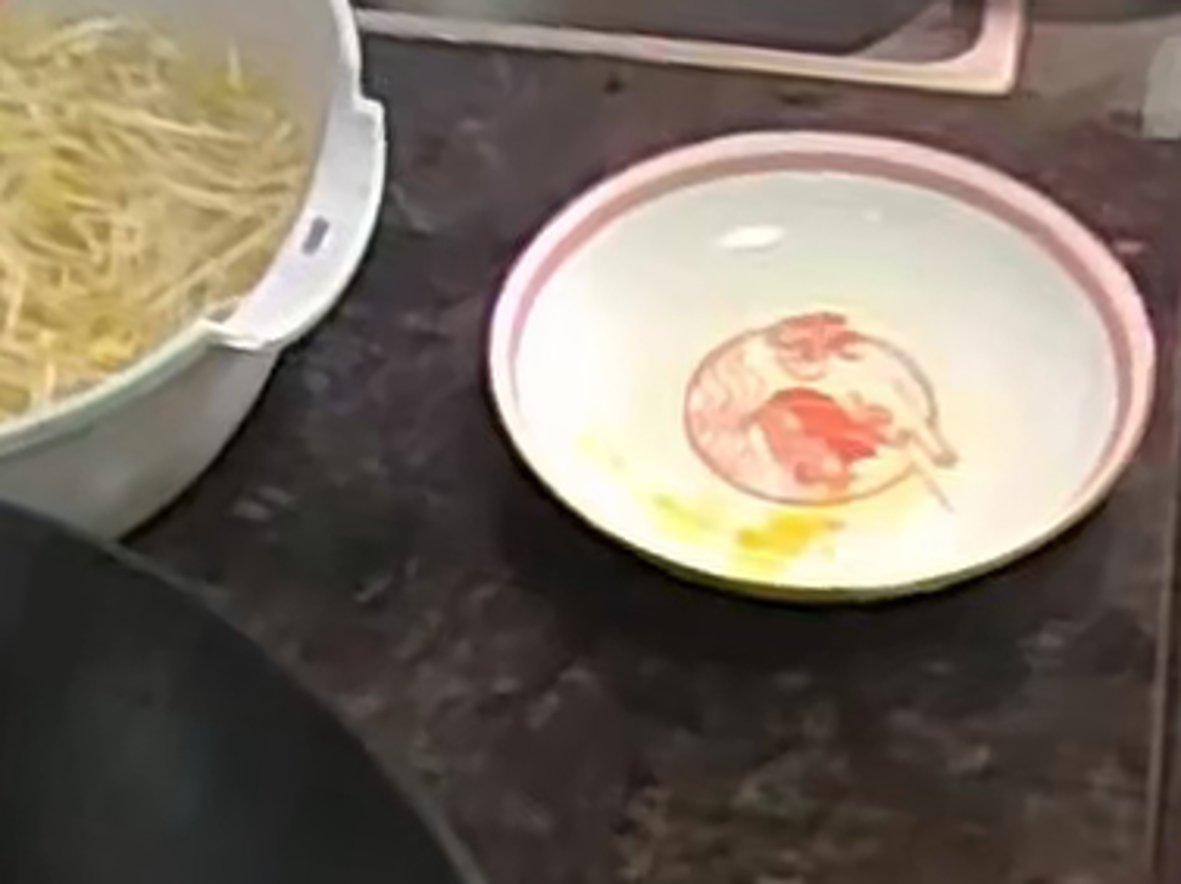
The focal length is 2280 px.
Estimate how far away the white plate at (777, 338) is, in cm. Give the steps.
Edges: (483, 367), (1157, 367)
Actual size ≈ 22.1 cm
Size in the image = 1157 - 483 = 674 px
Distance from the camera = focal length · actual size / size in the image = 2280 · 22.1 / 674 = 74.8 cm
